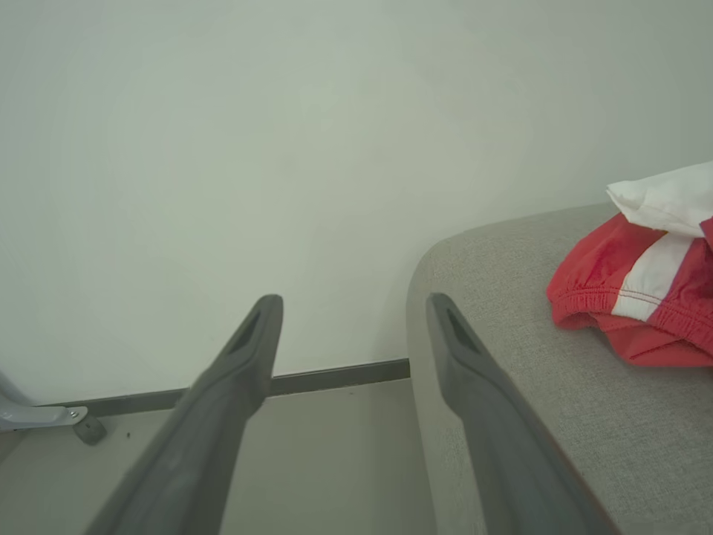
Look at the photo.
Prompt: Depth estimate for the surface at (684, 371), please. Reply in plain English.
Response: I'd say 20.5 centimetres.

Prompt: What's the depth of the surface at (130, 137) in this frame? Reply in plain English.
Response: Roughly 50.5 centimetres from the viewpoint.

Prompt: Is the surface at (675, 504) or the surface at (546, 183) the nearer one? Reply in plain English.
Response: That would be the surface at (675, 504).

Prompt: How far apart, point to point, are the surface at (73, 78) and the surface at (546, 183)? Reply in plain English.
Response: Approximately 63.9 centimetres.

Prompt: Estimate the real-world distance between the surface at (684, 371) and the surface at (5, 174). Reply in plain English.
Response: About 81.2 centimetres, straight-line.

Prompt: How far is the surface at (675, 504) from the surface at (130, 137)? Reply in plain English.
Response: Roughly 64.6 centimetres in a straight line.

